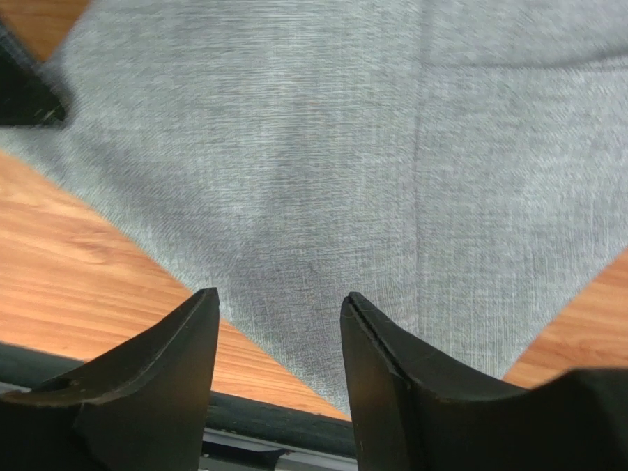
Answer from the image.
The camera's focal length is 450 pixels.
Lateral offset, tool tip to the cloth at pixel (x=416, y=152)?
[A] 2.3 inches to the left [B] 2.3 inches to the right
[B]
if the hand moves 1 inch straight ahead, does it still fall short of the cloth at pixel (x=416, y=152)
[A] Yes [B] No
[A]
